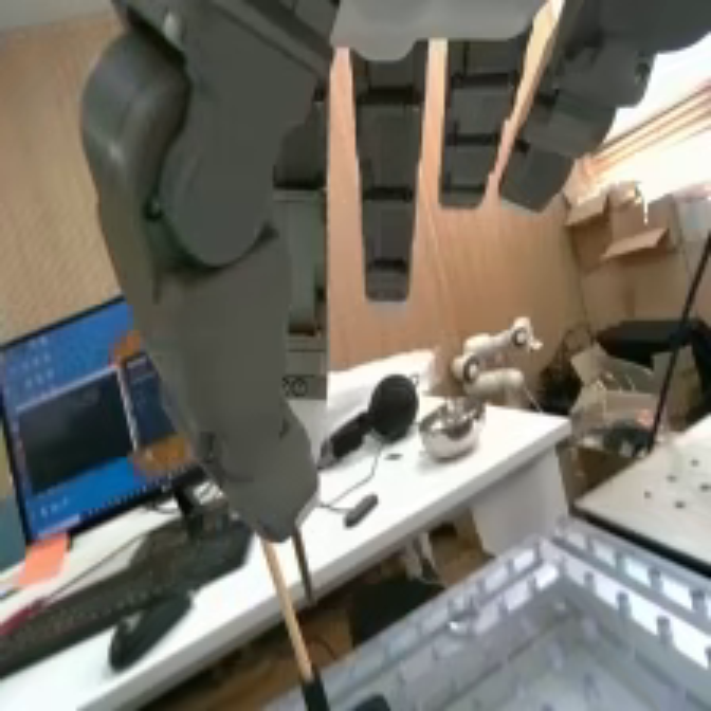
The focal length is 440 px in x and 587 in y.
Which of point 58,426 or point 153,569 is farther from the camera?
point 58,426

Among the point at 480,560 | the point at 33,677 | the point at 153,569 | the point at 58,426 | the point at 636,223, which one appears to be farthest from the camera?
the point at 636,223

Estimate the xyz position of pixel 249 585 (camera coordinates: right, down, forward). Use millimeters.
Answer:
(-154, 242, 601)

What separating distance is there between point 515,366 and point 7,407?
8.863 feet

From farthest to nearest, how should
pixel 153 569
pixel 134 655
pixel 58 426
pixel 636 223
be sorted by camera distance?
1. pixel 636 223
2. pixel 58 426
3. pixel 153 569
4. pixel 134 655

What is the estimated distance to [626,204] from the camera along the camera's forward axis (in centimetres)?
273.8

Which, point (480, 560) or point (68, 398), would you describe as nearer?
point (68, 398)

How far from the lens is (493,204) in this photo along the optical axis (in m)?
2.905

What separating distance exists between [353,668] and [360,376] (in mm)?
782

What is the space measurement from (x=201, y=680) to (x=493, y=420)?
1319 mm

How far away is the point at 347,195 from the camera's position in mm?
2555

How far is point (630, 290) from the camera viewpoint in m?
2.715

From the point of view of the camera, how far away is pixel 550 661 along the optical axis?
0.231m

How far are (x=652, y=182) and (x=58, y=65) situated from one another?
3535 millimetres

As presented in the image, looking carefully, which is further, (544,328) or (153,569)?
(544,328)

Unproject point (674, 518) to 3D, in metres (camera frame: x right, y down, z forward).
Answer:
(0.211, 0.084, 0.290)

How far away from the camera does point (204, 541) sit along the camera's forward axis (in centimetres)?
76.6

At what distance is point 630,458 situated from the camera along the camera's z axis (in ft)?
5.772

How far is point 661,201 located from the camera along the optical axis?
2.636m

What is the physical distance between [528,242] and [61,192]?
2.869 m

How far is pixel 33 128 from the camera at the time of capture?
235.9 centimetres

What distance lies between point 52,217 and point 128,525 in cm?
188.4

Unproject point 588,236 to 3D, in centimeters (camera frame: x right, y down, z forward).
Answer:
(157.2, -60.9, 297.6)
